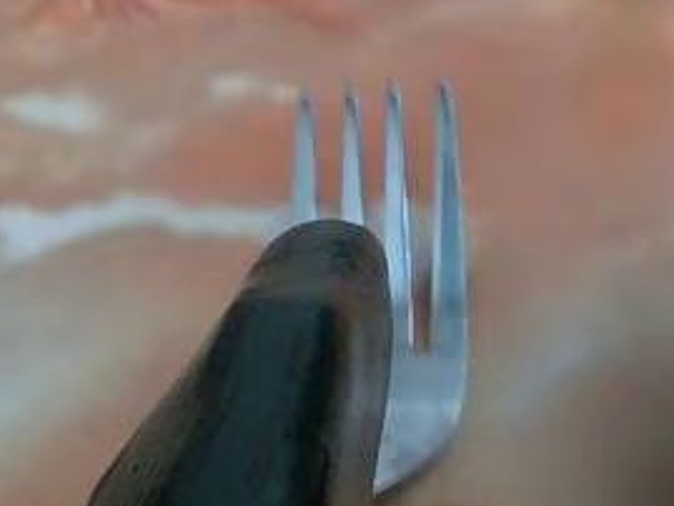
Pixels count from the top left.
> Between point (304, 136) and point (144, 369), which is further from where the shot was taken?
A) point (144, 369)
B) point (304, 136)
B) point (304, 136)
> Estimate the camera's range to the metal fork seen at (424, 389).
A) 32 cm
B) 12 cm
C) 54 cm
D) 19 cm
B) 12 cm
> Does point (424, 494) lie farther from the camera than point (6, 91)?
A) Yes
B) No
B) No
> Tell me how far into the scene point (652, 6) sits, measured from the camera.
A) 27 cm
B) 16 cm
B) 16 cm
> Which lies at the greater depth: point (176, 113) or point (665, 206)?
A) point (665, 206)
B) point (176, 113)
B) point (176, 113)
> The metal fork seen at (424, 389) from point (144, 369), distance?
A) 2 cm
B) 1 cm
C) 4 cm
C) 4 cm
